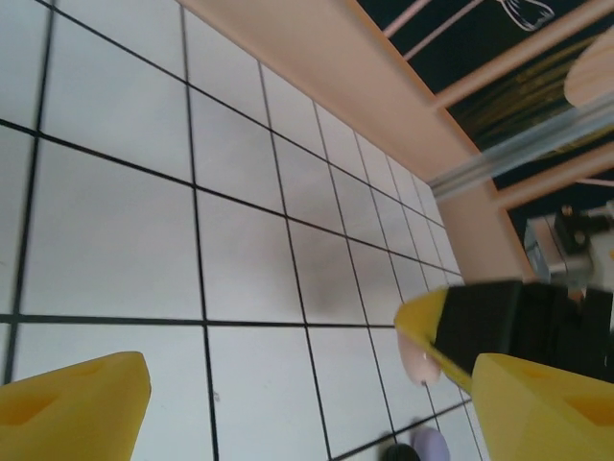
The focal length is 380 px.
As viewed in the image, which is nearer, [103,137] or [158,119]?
[103,137]

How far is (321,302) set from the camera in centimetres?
34.3

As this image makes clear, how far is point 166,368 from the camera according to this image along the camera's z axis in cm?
20.7

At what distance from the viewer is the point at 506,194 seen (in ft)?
2.53

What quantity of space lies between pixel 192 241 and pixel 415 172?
23.84 inches

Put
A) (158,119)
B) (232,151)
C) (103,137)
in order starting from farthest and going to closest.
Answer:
(232,151) > (158,119) > (103,137)

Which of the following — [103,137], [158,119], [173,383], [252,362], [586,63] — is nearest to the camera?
[173,383]

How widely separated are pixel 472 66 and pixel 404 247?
0.28 m

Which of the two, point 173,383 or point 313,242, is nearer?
point 173,383

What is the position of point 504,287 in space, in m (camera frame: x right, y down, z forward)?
(0.103, 0.028, 0.196)

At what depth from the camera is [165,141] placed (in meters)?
0.27

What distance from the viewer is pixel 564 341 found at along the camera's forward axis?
174 millimetres

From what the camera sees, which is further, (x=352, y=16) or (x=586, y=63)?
(x=586, y=63)

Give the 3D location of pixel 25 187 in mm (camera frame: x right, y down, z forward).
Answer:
(-140, -22, 188)

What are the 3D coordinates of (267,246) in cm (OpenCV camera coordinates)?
(-3.1, 1.1, 31.5)

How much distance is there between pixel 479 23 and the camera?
0.48m

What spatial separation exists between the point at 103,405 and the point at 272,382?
200 millimetres

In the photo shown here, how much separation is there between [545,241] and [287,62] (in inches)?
14.44

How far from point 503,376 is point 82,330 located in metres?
0.18

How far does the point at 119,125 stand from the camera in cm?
24.7

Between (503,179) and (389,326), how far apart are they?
521mm

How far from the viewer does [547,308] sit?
192 millimetres

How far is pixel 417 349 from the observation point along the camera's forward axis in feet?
0.73
